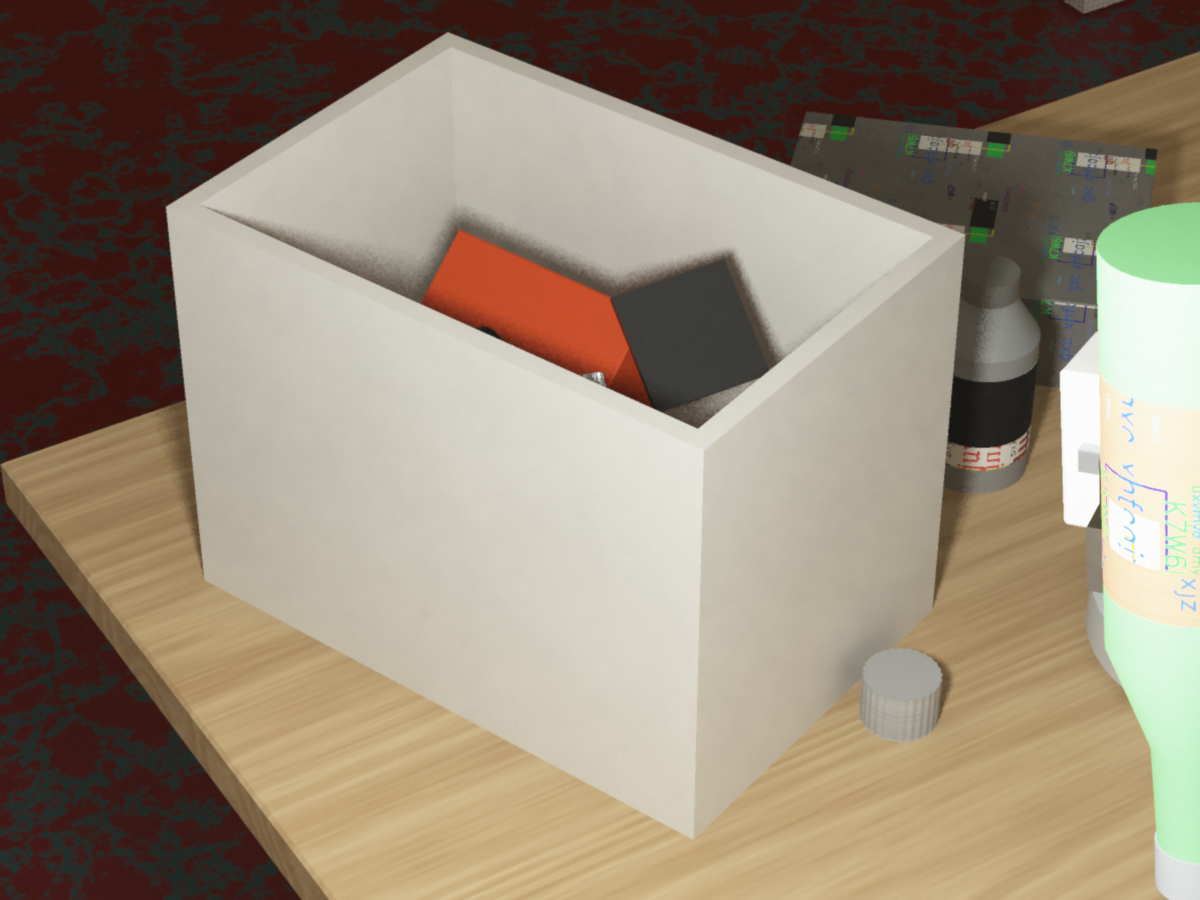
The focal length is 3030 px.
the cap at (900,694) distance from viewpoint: 1.40 metres
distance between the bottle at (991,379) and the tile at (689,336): 0.22 metres
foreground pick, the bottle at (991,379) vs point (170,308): the bottle at (991,379)
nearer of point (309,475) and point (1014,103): point (309,475)
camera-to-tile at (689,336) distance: 1.37 metres
